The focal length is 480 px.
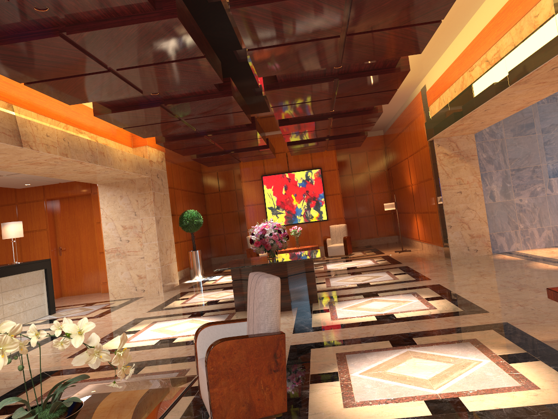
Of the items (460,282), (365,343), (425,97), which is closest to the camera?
(365,343)

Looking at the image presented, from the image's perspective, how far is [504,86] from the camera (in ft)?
21.7

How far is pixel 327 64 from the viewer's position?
6291 millimetres

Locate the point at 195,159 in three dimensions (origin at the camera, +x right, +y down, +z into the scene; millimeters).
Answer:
(-2303, -841, 13292)

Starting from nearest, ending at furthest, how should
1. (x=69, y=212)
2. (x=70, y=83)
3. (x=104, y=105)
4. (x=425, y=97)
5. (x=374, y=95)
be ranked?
(x=70, y=83) → (x=104, y=105) → (x=374, y=95) → (x=425, y=97) → (x=69, y=212)

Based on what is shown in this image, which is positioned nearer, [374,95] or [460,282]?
[460,282]

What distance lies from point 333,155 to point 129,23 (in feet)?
39.0

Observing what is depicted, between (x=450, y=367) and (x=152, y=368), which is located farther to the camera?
(x=152, y=368)

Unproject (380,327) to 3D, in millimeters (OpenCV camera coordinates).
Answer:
(1158, 1566, 5530)

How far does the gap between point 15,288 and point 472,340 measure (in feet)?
26.5

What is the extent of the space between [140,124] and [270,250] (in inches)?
123

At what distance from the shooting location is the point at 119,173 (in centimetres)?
1019

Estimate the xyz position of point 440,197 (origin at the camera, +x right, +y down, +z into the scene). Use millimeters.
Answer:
(3690, 162, 11064)

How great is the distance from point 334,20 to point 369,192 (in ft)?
44.0

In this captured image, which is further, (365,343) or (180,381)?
(365,343)

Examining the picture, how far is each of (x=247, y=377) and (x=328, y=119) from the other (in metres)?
7.37

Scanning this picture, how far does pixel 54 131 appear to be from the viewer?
24.0 ft

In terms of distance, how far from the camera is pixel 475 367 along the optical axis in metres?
3.84

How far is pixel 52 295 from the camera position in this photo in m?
10.0

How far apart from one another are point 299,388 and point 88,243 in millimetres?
10778

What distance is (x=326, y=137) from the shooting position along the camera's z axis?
12887mm

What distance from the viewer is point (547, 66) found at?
18.4ft

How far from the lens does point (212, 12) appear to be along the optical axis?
20.8 ft
